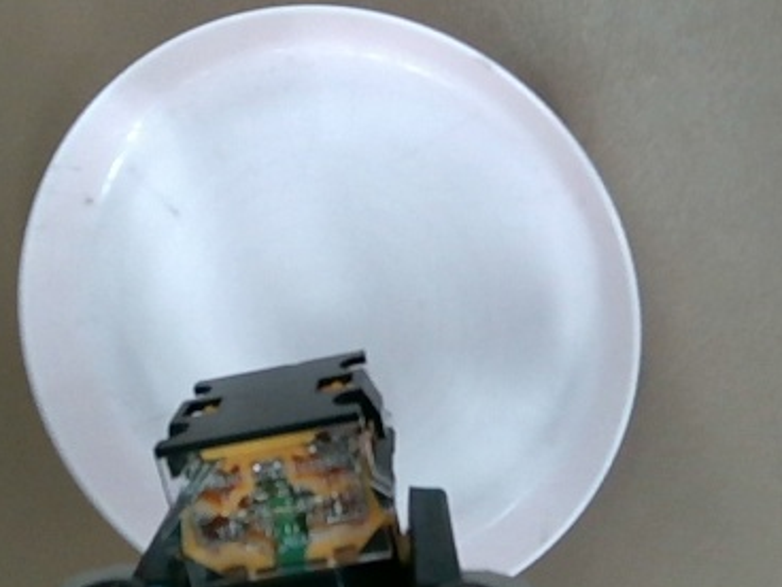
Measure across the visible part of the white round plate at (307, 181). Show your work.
Real span ≈ 18.7 cm
Edge pixels: (23, 262), (638, 305)
Span in pixels = sqrt((638 - 23)^2 + (305 - 262)^2) = 617 px
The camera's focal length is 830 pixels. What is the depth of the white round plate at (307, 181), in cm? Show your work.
Depth = focal length * real span / span in pixels = 830 * 18.7 / 617 = 25.2 cm
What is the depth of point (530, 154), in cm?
22.9
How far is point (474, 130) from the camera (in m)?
0.23
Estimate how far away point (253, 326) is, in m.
0.26
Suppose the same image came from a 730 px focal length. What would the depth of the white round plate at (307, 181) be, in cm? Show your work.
Depth = focal length * real span / span in pixels = 730 * 18.7 / 617 = 22.1 cm
